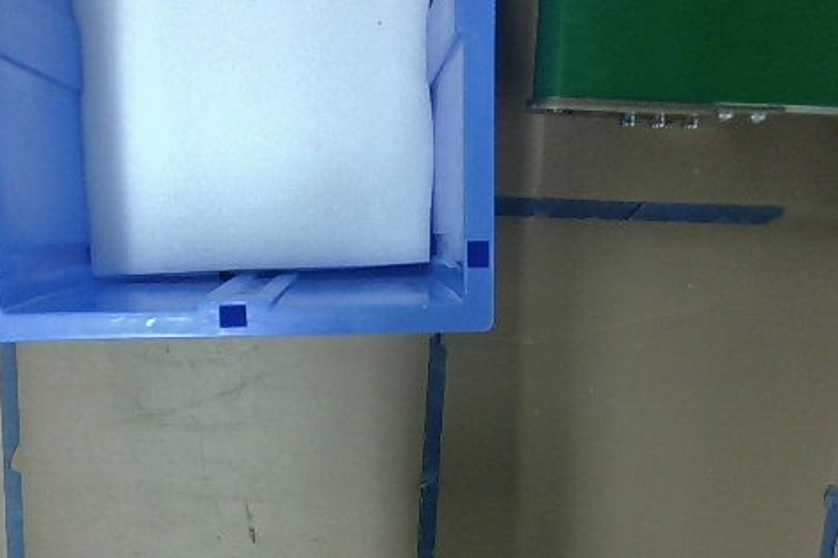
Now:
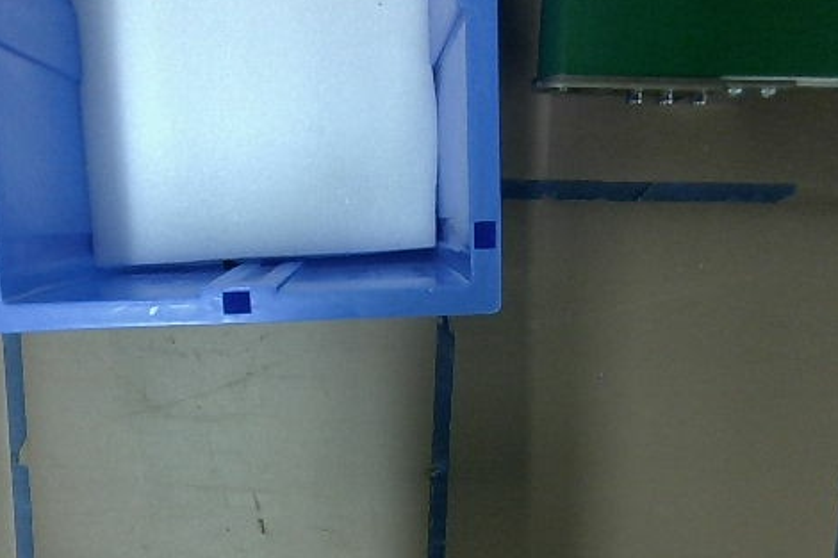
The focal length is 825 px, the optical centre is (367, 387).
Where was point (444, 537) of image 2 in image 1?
[433, 548]
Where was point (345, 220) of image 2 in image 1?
[340, 234]
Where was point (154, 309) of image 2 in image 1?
[151, 321]
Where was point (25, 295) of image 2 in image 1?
[24, 304]
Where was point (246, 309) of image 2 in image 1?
[242, 322]
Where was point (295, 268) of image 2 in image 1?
[290, 281]
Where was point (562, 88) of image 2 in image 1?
[556, 110]
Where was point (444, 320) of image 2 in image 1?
[437, 335]
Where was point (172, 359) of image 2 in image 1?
[166, 367]
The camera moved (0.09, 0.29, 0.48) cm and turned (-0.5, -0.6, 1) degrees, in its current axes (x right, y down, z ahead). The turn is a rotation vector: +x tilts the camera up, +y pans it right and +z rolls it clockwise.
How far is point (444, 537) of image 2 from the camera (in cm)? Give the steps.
In image 1: (433, 548)
Lens distortion: small
With the camera's turn undone = (433, 548) rotated by (0.5, 0.6, -1) degrees = (444, 539)
Shift in y = 539 - 537 = 2 px, too small to triangulate
Depth by eye ~ 48.3 cm
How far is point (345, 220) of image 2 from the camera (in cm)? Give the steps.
In image 1: (340, 234)
Lens distortion: small
With the camera's turn undone = (340, 234) rotated by (0.5, 0.6, -1) degrees = (346, 227)
Shift in y = 227 - 220 = 7 px, too small to triangulate
Depth by eye ~ 41.1 cm
